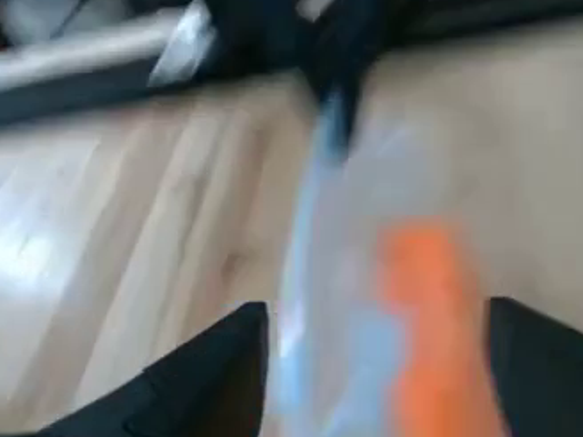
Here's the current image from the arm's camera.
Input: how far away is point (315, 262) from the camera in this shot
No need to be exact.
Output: 0.36 m
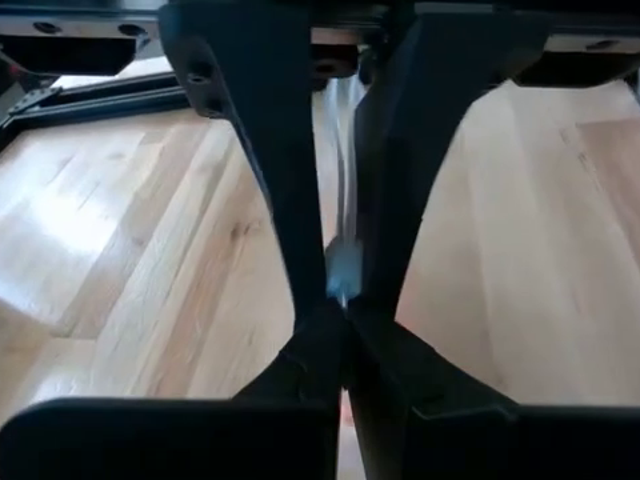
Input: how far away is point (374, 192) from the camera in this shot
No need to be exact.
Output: 0.10 m
